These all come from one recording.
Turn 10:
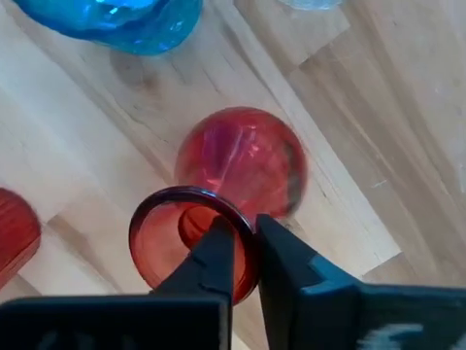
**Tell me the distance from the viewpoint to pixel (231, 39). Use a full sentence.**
The image puts pixel (231, 39) at a depth of 171 millimetres.

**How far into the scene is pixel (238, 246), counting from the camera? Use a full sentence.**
Measured from the camera, pixel (238, 246) is 95 millimetres away.

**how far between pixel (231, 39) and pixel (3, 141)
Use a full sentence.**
The direct distance between pixel (231, 39) and pixel (3, 141) works out to 146 millimetres.

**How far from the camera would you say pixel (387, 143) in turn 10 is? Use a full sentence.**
In camera coordinates, pixel (387, 143) in turn 10 has a depth of 196 millimetres.

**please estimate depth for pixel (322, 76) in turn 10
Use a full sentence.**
In camera coordinates, pixel (322, 76) in turn 10 has a depth of 181 millimetres.

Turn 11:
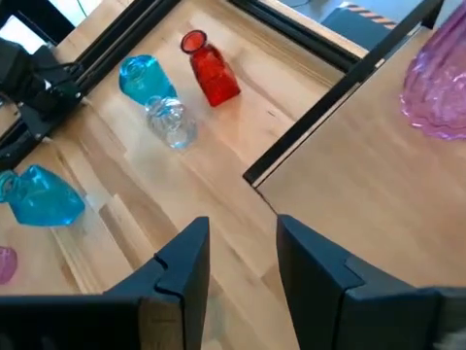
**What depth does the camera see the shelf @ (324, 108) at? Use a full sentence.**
The z-distance from the camera to the shelf @ (324, 108) is 241 millimetres.

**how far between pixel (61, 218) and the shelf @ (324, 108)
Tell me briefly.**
Straight-line distance, pixel (61, 218) to the shelf @ (324, 108): 426 millimetres.

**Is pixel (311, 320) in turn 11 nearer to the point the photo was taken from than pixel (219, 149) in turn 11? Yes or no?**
yes

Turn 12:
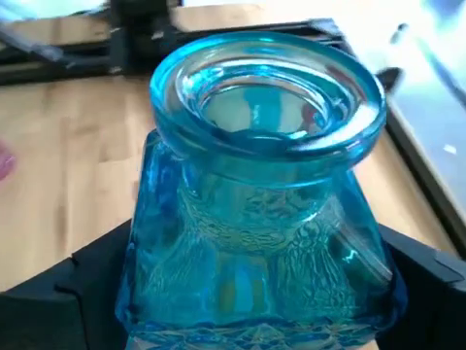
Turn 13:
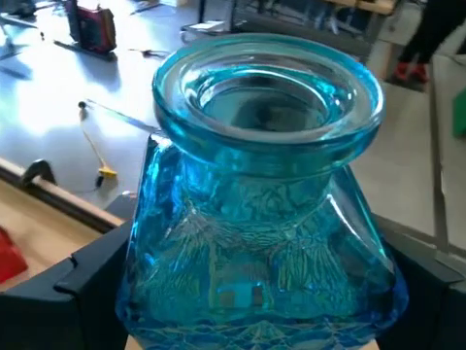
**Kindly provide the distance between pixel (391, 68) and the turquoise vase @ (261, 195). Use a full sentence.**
In the real scene, pixel (391, 68) and the turquoise vase @ (261, 195) are separated by 4289 millimetres, point to point.

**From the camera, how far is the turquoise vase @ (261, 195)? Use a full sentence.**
Relative to the camera, the turquoise vase @ (261, 195) sits at a depth of 71 millimetres.

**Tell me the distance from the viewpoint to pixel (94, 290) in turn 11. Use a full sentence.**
Pixel (94, 290) in turn 11 is at a depth of 454 millimetres.

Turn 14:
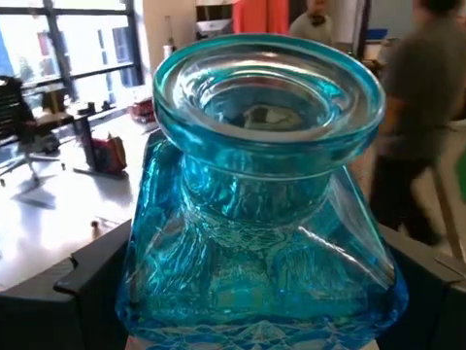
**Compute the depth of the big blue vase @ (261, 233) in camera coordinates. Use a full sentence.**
The z-distance from the camera to the big blue vase @ (261, 233) is 73 millimetres.

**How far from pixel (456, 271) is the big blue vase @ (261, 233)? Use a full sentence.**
Between the big blue vase @ (261, 233) and pixel (456, 271), the distance is 42 millimetres.

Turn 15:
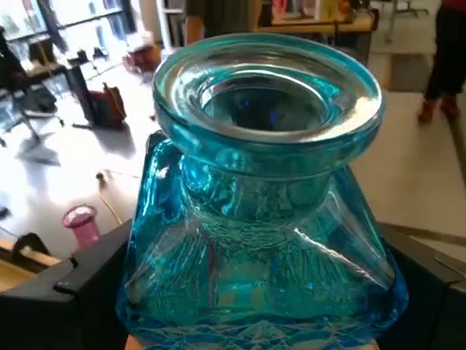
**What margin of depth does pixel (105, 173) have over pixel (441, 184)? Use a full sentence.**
The offset in depth of pixel (105, 173) relative to pixel (441, 184) is 507 millimetres.

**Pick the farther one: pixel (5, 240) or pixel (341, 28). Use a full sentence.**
As for pixel (5, 240) and pixel (341, 28), the farther away is pixel (341, 28).

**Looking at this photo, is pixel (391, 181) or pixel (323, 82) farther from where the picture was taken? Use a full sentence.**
As for pixel (391, 181) and pixel (323, 82), the farther away is pixel (391, 181).

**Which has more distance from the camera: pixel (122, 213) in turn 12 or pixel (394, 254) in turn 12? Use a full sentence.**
When pixel (394, 254) in turn 12 and pixel (122, 213) in turn 12 are compared by camera distance, the farther is pixel (122, 213) in turn 12.

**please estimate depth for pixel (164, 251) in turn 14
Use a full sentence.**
The distance from the camera to pixel (164, 251) in turn 14 is 72 millimetres.

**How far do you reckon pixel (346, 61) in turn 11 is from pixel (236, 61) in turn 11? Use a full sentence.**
Taking depth into account, pixel (346, 61) in turn 11 and pixel (236, 61) in turn 11 are 170 millimetres apart.

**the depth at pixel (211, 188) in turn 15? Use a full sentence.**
Pixel (211, 188) in turn 15 lies at roughly 73 millimetres from the camera.

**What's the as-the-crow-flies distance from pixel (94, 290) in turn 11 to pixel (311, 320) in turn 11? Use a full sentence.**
The distance of pixel (94, 290) in turn 11 from pixel (311, 320) in turn 11 is about 460 millimetres.

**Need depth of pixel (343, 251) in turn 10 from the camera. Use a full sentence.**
Measured from the camera, pixel (343, 251) in turn 10 is 218 millimetres away.

